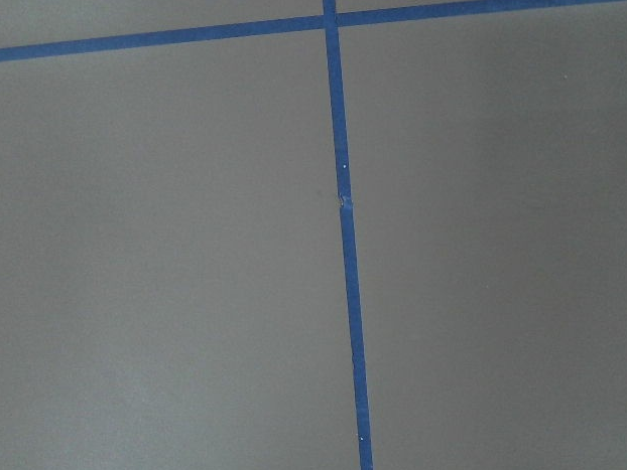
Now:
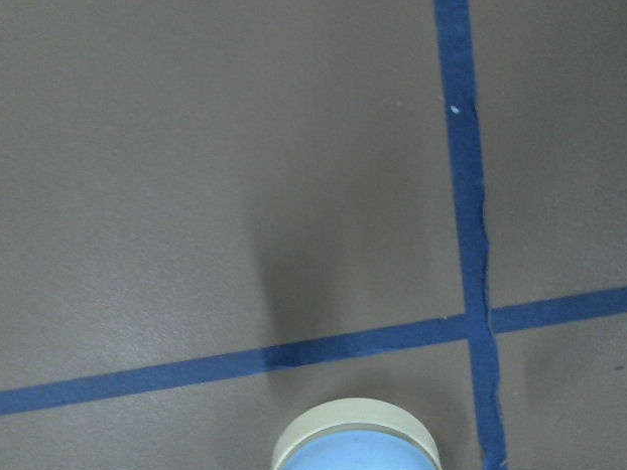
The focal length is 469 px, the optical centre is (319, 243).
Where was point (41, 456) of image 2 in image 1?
out of view
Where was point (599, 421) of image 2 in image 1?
out of view
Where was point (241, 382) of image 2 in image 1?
out of view
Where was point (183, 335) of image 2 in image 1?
out of view
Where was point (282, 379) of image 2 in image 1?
out of view
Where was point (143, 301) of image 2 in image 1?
out of view
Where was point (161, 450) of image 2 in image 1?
out of view
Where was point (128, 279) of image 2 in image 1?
out of view
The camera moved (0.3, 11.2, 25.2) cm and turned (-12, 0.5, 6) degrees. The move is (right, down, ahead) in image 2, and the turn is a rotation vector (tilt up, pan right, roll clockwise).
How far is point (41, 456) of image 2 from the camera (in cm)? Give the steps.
Match in image 1: out of view, so can't triangulate
Estimated depth ≈ 18.8 cm
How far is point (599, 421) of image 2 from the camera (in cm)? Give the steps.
Match in image 1: out of view, so can't triangulate
Estimated depth ≈ 18.2 cm
